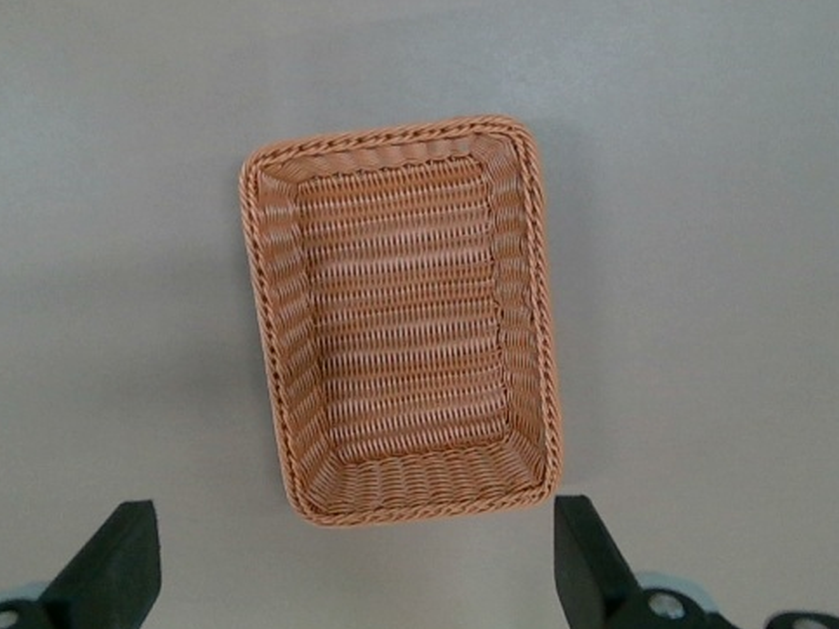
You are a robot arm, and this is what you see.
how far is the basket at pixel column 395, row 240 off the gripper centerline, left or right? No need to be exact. I need to move sideways to line up with the basket, and the move is 1 centimetre right.
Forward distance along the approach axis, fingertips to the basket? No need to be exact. The along-axis distance from the fingertips to the basket works out to 45 centimetres.
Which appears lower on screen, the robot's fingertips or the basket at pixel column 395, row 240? The robot's fingertips are lower in the shot.
